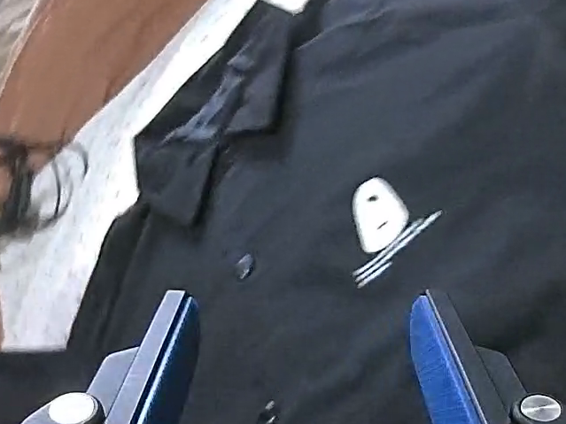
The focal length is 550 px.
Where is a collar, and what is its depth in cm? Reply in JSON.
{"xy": [231, 97], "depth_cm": 41.6}
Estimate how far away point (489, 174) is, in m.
0.211
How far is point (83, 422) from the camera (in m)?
0.072
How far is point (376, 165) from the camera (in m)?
0.269
